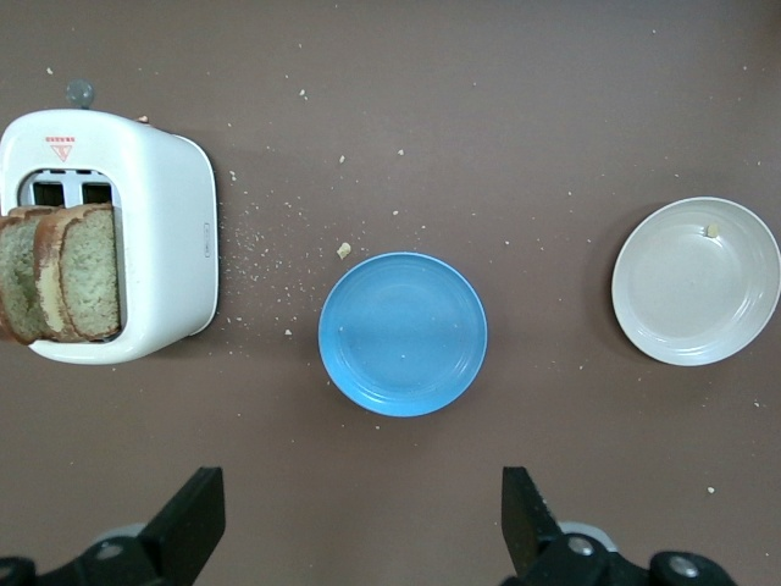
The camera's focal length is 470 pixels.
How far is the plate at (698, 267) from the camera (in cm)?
53.2
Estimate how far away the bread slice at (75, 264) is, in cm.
36.8
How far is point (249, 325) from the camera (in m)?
0.580
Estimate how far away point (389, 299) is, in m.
0.568
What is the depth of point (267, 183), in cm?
55.4
